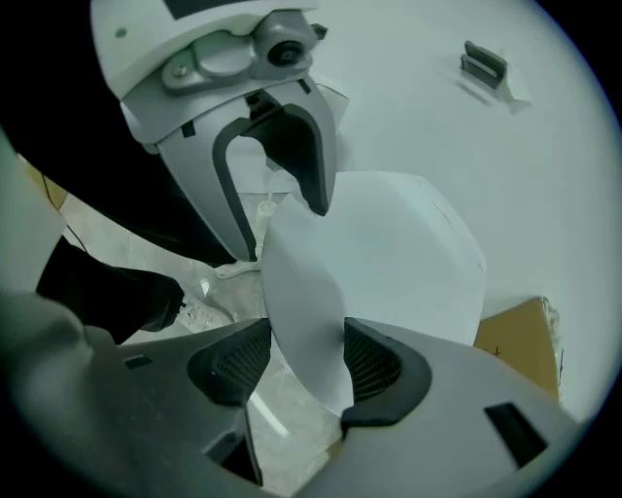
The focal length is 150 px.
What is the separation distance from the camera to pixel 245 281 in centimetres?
59.6

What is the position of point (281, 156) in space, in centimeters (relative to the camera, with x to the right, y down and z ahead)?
(-2.7, -8.5, 12.4)

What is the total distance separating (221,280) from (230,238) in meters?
0.610

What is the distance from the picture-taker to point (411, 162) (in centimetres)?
54.5

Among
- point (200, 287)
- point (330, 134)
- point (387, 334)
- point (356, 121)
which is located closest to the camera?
point (387, 334)

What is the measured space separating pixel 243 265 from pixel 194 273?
0.772 feet

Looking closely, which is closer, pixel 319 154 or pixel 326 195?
pixel 319 154

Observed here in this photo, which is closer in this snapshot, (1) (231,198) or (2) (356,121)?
(1) (231,198)

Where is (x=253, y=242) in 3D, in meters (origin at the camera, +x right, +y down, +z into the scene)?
(-0.039, -0.003, 0.098)

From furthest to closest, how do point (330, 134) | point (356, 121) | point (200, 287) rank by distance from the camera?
point (356, 121), point (200, 287), point (330, 134)

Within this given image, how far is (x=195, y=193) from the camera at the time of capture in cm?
6.0

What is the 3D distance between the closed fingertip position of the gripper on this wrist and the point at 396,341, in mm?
71

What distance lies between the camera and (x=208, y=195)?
65 millimetres

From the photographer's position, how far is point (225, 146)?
0.064 metres

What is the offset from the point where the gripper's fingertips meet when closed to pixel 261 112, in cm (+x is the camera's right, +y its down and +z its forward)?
(-2.2, -13.4, -3.8)

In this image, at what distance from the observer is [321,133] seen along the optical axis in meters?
0.093

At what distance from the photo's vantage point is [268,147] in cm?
12.0

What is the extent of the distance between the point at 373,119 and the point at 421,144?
0.942 feet

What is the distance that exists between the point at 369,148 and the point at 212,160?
0.868m

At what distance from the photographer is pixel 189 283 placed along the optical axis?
1.733ft

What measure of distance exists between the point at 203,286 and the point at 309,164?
66.8 cm

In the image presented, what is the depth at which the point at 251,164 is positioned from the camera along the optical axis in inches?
26.12

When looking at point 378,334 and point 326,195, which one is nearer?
point 378,334

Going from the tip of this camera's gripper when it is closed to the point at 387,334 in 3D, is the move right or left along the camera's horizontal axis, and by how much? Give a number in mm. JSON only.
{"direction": "right", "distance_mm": 44}

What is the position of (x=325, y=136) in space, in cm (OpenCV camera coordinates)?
(1.1, -8.3, 9.6)

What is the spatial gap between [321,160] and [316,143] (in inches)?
0.55

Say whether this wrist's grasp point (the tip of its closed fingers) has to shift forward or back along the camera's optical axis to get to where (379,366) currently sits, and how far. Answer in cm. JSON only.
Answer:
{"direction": "back", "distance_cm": 5.6}
